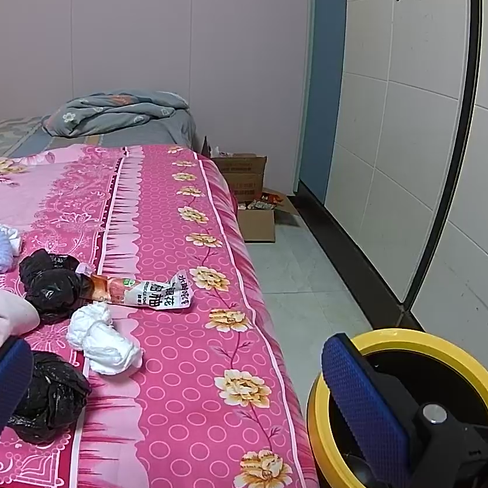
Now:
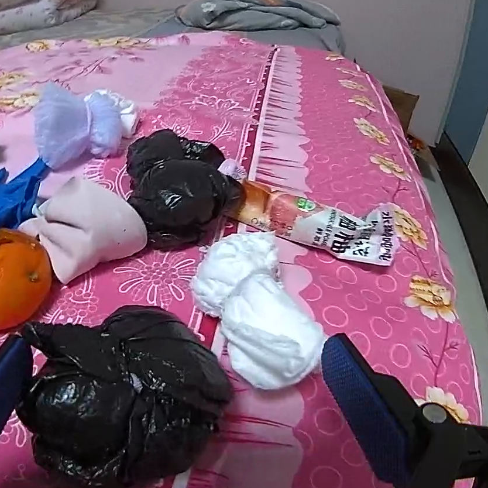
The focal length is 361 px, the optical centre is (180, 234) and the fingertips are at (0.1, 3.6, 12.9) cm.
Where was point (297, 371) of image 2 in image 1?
[119, 362]
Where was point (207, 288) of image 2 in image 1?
[73, 336]
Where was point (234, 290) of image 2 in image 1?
[86, 333]
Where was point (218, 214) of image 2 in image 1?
[77, 298]
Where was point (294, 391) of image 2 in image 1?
[131, 380]
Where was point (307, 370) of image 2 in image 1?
[127, 363]
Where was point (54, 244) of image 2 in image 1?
out of view
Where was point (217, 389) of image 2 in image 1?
[83, 383]
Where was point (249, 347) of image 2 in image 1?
[95, 357]
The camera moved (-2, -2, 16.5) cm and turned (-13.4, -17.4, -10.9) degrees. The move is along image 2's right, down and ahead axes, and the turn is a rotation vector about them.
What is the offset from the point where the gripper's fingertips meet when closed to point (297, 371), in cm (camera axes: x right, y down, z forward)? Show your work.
Match in image 1: (119, 362)
Lens distortion: large, but it has little effect on this depth
With the camera's turn undone = (119, 362) rotated by (13.4, 17.4, 10.9) degrees = (216, 269)
Disparity in y = 269 - 371 = -102 px
Pixels from centre = 269 - 234 = 35 px
Depth = (focal length * move down - pixels from centre * move ahead) / disparity = (361 * (-2) - 35 * 16.5) / (-102) = (-722 - 577.5) / (-102) = -1299.5 / (-102) = 12.7 cm
Right of the camera ≈ 4.5 cm
Down from the camera ≈ 5.3 cm
Offset = (right, down, depth) - fingertips = (4.5, 5.3, 12.7) - (0.1, 3.6, 12.9) = (4.4, 1.7, -0.2) cm
Would closing now pinch that exact spot? maybe
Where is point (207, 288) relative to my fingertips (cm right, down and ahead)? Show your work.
Match in image 1: (73, 336)
Lens distortion: too large to triangulate
Depth by eye ≈ 17.3 cm
Right of the camera = (x - centre x) * depth / focal length = (207 - 180) * 17.3 / 361 = 1.3 cm
Down from the camera = (y - centre y) * depth / focal length = (288 - 234) * 17.3 / 361 = 2.6 cm
Offset = (right, down, depth) - fingertips = (1.3, 2.6, 17.3) - (0.1, 3.6, 12.9) = (1.2, -1.0, 4.4) cm
Would closing now pinch that exact spot? no
